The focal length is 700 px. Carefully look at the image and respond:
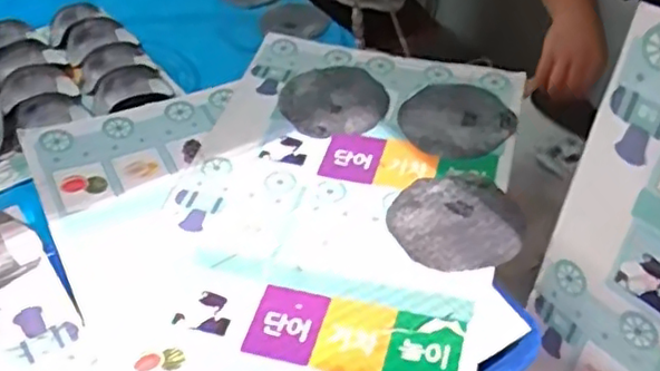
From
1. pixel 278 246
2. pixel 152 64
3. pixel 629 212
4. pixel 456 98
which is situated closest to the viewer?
pixel 629 212

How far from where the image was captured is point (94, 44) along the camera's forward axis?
4.574 feet

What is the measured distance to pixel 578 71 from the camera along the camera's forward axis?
1.035m

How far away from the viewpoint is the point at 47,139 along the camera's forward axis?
877 millimetres

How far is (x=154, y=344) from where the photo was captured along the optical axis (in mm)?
721

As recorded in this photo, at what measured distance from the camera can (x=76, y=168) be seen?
2.871 feet

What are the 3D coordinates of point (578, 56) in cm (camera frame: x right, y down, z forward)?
(36.7, -19.1, 104.2)

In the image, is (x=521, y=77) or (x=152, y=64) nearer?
(x=521, y=77)

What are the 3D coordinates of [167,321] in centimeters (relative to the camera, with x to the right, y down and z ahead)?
(-17.0, 14.2, 73.5)

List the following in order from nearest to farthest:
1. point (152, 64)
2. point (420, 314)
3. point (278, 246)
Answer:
point (420, 314)
point (278, 246)
point (152, 64)

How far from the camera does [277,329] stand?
726 millimetres

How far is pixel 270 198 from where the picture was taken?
33.79 inches

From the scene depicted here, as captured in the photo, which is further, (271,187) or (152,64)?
(152,64)

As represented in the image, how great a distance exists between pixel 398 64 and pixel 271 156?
0.268 meters

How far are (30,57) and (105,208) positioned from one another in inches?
26.26

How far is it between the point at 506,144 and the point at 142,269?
0.480 m

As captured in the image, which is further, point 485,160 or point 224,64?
point 224,64

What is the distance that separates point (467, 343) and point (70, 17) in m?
1.104

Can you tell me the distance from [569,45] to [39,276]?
793 mm

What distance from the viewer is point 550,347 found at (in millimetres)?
792

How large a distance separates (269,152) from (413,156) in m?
0.186

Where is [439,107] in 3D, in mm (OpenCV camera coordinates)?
(151, -108, 971)

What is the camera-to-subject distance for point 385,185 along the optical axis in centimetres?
86.5
